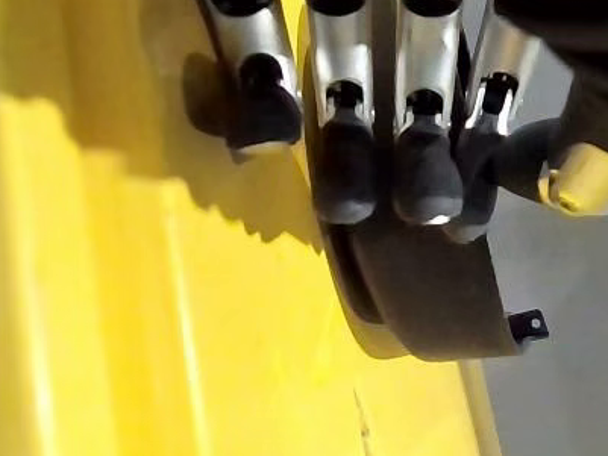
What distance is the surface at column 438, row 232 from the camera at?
133 millimeters
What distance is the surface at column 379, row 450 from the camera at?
154 millimeters
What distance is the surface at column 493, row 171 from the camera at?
111 millimeters
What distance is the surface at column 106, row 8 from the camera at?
78 millimeters
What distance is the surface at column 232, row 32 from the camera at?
96 millimeters
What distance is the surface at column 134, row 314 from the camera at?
81 millimeters
